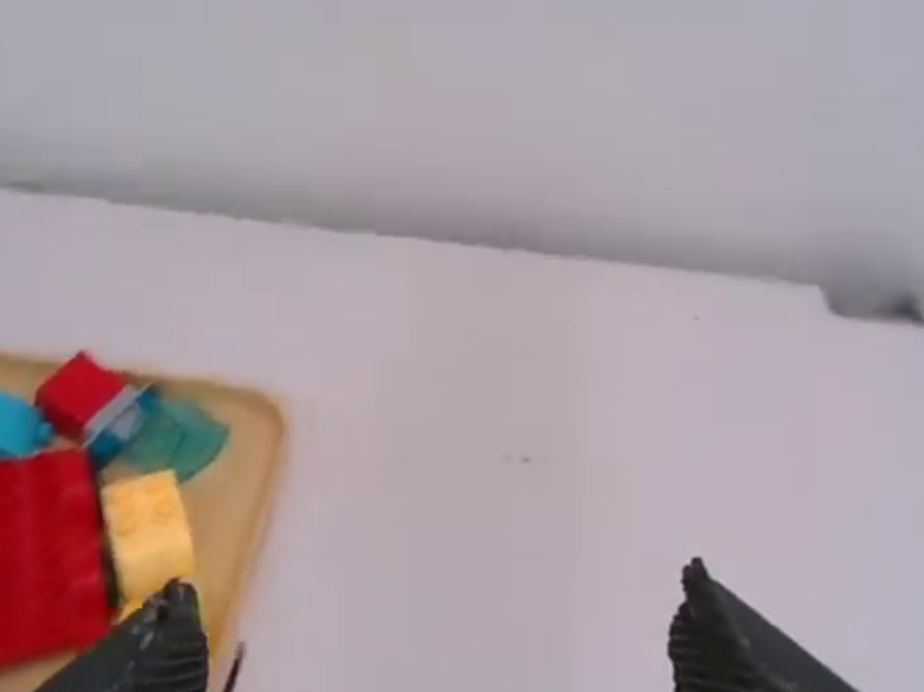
The small red block at 78,391 on the left side of the tool? Return a boolean.
True

gripper has to go right for the yellow block at 147,534? Return a boolean.
False

If I wanted my jaws lined up with the larger red block at 32,555, how far would I slide sideways? In cm, please. Roughly is fine.
16 cm to the left

